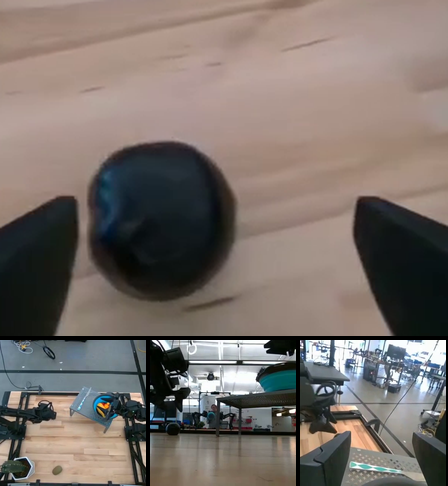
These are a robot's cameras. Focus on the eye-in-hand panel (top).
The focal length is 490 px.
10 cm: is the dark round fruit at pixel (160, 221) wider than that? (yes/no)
No.

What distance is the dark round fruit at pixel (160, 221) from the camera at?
16.3 cm.

